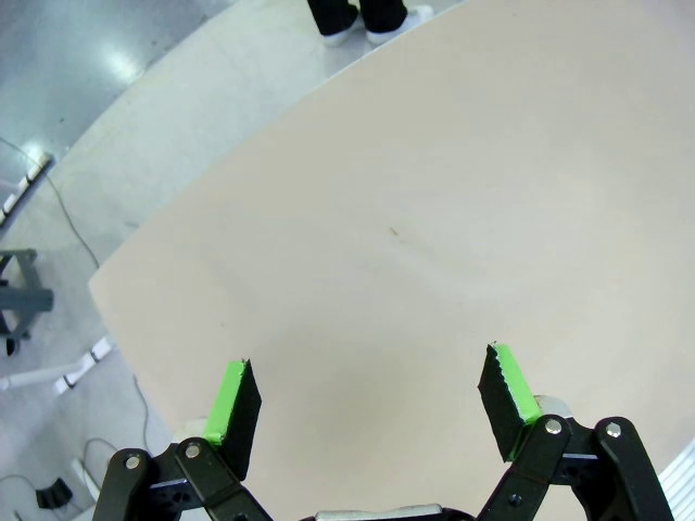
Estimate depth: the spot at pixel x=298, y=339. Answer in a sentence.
The distance between the lens and the spot at pixel x=298, y=339 is 37.9 cm.
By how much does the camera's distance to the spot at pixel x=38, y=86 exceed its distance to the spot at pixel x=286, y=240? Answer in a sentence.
The distance from the camera to the spot at pixel x=38, y=86 exceeds that to the spot at pixel x=286, y=240 by 121.6 cm.
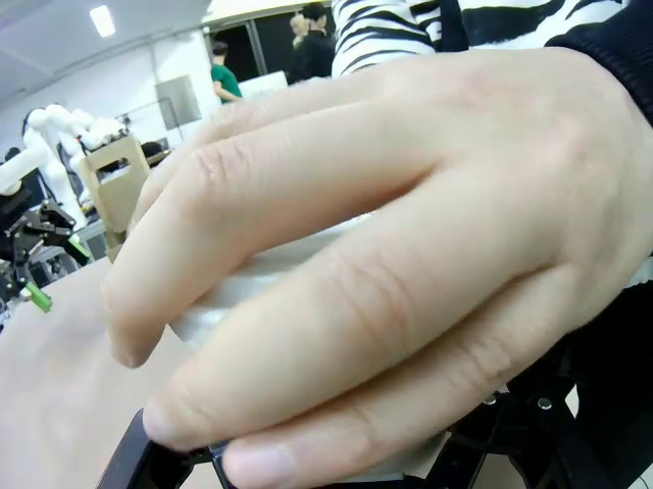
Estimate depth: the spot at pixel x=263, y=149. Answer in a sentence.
The distance between the lens and the spot at pixel x=263, y=149 is 7.1 cm.
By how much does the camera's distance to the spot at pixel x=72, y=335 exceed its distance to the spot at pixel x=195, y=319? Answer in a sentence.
The distance from the camera to the spot at pixel x=72, y=335 exceeds that to the spot at pixel x=195, y=319 by 36.5 cm.
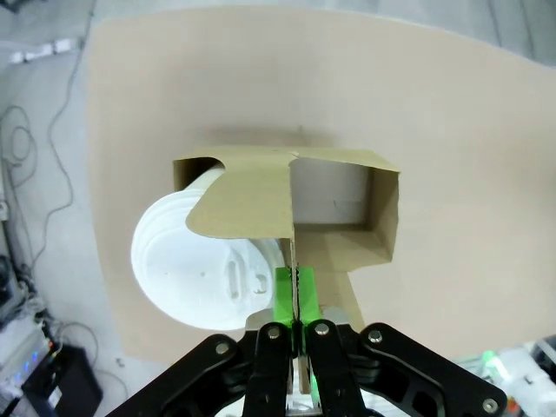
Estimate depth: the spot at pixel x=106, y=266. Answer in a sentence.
The distance between the lens and the spot at pixel x=106, y=266 is 47.7 cm.
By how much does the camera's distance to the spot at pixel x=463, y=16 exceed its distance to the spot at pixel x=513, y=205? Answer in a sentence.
The distance from the camera to the spot at pixel x=463, y=16 exceeds that to the spot at pixel x=513, y=205 by 64.0 cm.
